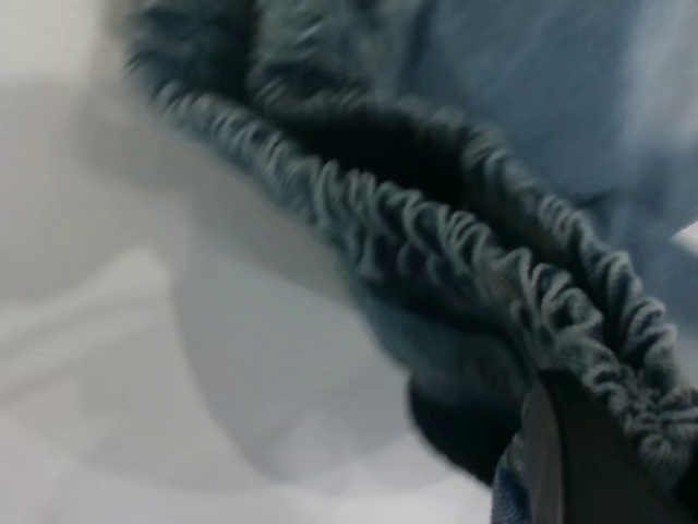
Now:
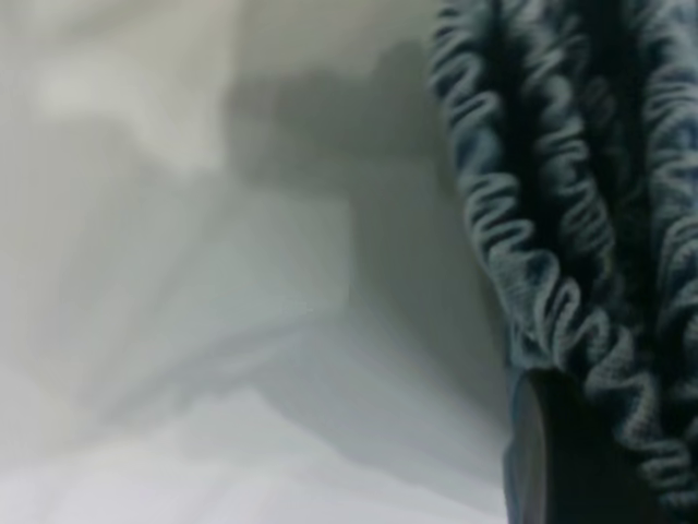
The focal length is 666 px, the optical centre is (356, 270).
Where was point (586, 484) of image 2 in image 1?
on the gripper
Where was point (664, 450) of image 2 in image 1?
on the gripper
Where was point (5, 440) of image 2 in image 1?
out of view
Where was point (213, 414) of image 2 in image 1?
out of view
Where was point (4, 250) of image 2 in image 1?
out of view
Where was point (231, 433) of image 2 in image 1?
out of view
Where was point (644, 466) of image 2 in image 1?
on the gripper
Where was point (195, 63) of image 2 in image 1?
out of view
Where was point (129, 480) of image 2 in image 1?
out of view
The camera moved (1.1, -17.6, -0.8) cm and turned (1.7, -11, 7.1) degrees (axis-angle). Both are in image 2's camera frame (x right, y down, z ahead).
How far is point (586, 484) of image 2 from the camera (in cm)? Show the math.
Match in image 1: it moves with the camera, so can't triangulate
Depth by eye: about 8.9 cm
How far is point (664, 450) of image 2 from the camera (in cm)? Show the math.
Match in image 1: it moves with the camera, so can't triangulate
Depth by eye: about 10.7 cm
